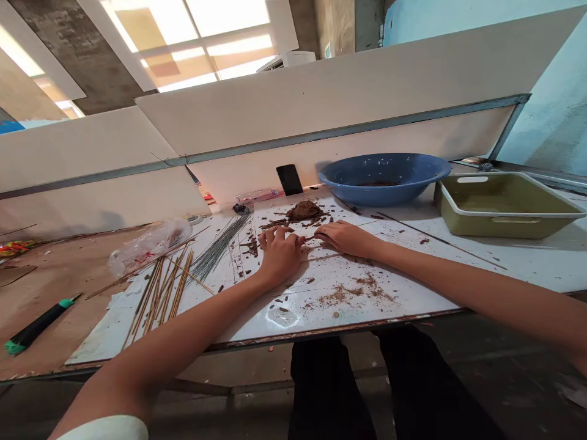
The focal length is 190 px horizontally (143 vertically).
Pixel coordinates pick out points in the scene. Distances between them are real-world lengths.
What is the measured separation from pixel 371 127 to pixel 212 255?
0.751 m

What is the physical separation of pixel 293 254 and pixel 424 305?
0.254 m

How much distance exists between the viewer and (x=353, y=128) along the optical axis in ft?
2.098

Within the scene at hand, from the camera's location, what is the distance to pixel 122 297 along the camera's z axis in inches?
18.69

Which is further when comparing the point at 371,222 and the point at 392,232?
the point at 371,222

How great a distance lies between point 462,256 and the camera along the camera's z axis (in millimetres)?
389

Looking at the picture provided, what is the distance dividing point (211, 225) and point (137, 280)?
309 millimetres

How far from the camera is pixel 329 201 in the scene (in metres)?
0.700

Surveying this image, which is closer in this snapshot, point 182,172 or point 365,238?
point 365,238

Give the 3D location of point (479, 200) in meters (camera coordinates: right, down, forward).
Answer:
(0.523, -0.072, 0.529)

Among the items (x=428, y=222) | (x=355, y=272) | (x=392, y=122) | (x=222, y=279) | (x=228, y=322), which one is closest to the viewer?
(x=228, y=322)

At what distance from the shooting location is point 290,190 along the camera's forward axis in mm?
810

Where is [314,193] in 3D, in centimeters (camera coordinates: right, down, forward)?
(8.8, -14.7, 79.9)

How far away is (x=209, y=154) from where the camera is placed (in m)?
0.674

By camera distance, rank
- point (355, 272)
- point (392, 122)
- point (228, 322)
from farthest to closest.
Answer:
point (392, 122)
point (355, 272)
point (228, 322)

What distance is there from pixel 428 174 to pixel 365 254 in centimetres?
47.7

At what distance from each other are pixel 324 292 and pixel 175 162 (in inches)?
29.59

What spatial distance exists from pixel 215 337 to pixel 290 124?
0.753 metres

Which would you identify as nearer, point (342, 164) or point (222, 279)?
point (222, 279)

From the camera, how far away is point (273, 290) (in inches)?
15.20

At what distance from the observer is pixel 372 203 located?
0.621 metres

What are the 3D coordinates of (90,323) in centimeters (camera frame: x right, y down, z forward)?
(-45.9, 31.1, 43.0)

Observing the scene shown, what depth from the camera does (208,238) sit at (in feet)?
2.112
